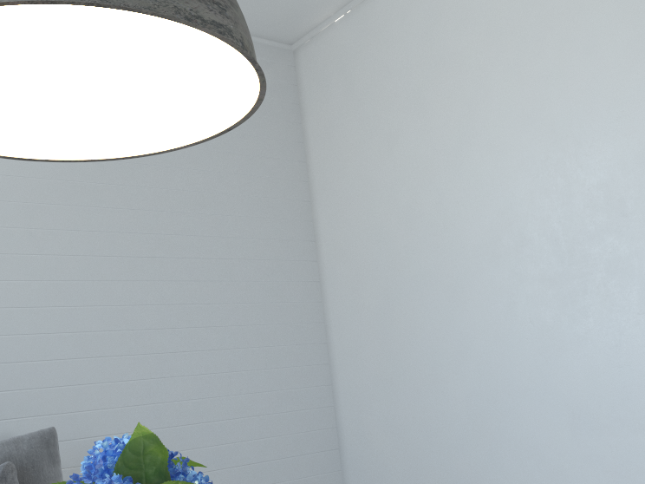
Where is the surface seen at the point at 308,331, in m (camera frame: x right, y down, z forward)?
(-0.10, 0.63, 5.34)

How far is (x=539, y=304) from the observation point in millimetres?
4011

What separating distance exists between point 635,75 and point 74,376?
10.8ft

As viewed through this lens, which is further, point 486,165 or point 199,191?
point 199,191

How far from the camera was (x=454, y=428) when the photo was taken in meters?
4.44

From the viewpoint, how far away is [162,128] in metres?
1.50

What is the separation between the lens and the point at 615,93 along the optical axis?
3721 millimetres

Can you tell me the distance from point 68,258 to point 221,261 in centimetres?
101

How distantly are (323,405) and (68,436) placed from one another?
1.78 meters

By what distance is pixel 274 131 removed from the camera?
5563 mm

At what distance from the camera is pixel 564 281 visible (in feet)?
12.8

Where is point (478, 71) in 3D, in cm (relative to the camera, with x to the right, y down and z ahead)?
(88, -96, 441)

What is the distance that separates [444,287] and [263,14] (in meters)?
2.26

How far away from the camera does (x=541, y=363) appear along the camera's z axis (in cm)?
398

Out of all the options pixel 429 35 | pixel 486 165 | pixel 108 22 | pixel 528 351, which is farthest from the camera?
pixel 429 35

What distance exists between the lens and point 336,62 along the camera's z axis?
543 cm

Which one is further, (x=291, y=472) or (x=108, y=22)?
(x=291, y=472)

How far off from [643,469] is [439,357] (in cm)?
137

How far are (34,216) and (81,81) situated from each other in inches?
122

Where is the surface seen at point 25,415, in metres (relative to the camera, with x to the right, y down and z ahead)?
(-1.58, 0.92, 4.08)

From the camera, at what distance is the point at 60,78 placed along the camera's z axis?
148 cm

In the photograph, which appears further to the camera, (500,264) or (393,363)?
(393,363)

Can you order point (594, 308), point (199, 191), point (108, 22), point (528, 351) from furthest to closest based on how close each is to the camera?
1. point (199, 191)
2. point (528, 351)
3. point (594, 308)
4. point (108, 22)
